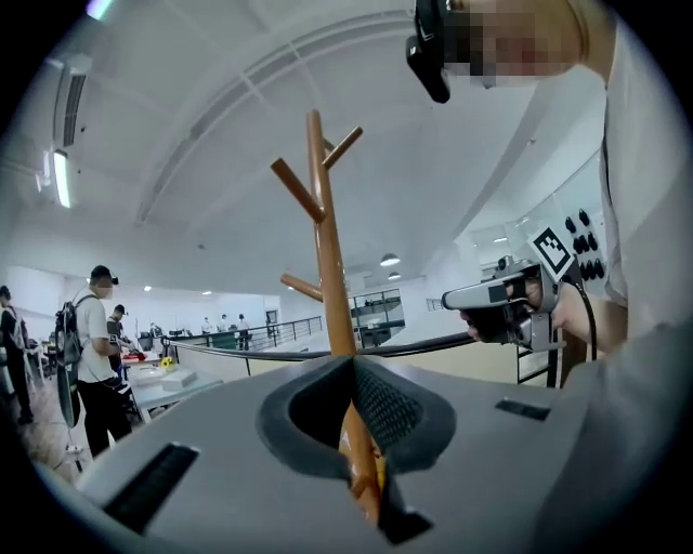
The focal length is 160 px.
Q1. Estimate the distance that separates the point at (367, 146) and the pole at pixel (329, 260).
A1. Looks like 286 centimetres.

Q2. What is the Euclidean distance between the point at (356, 153) and the point at (337, 269)?
A2. It's about 290 centimetres.

Q3. What's the z-distance of the point at (354, 162) from the camera?
A3. The depth is 250 centimetres.

Q4. How far apart, point to point, are the point at (344, 342) and the point at (328, 273)?
A4. I get 9 centimetres.

Q5. Say which is more distant from the camera: the point at (328, 273) or the point at (259, 212).
A5. The point at (259, 212), I'd say.

Q6. How much is the distance from the point at (354, 162) to the point at (259, 212)?
A6. Looks like 223 centimetres.

